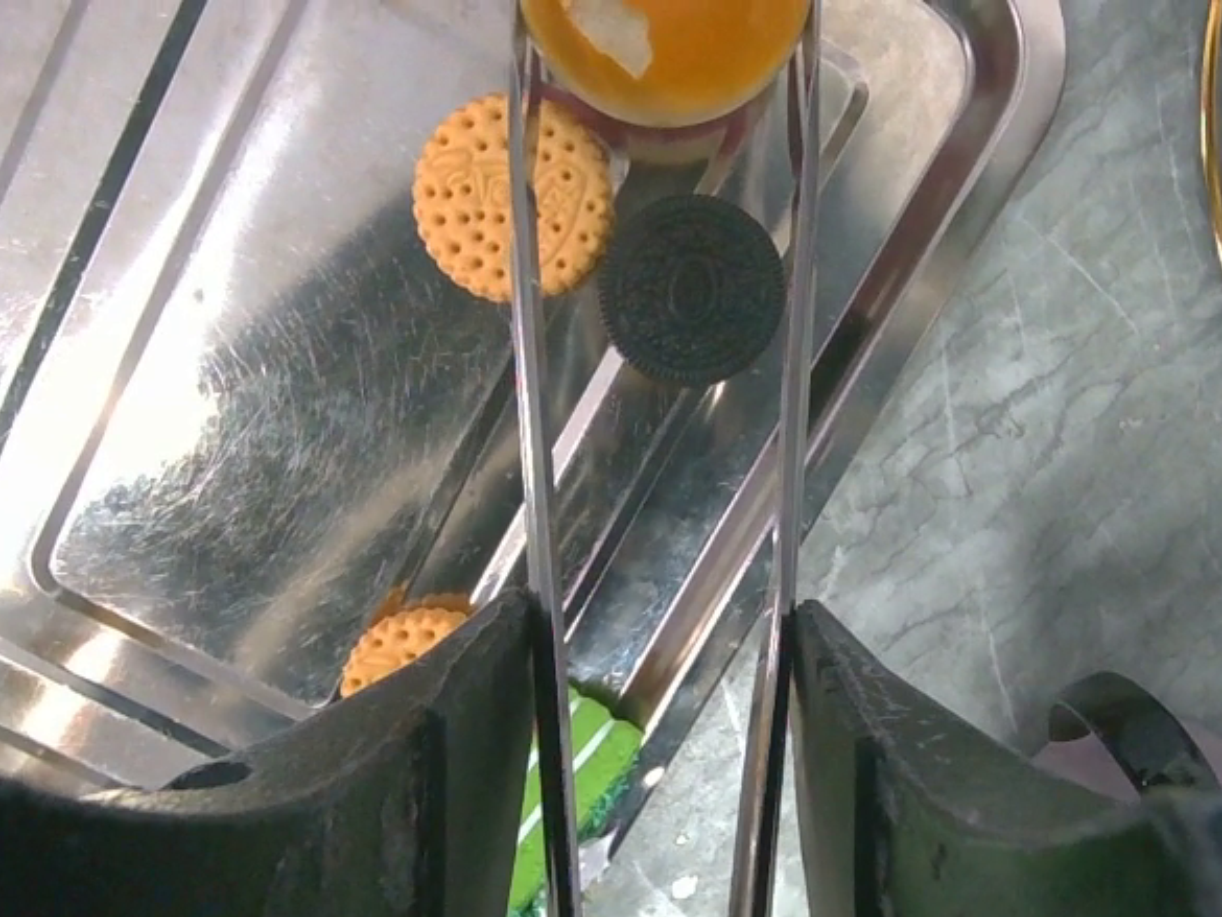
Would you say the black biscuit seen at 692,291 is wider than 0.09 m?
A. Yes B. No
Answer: B. No
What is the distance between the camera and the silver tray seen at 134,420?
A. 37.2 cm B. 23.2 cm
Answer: B. 23.2 cm
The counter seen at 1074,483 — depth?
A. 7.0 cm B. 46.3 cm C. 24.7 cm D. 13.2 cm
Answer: C. 24.7 cm
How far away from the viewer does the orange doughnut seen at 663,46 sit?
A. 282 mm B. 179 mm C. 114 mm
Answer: B. 179 mm
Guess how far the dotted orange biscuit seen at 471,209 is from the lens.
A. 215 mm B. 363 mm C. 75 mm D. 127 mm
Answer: A. 215 mm
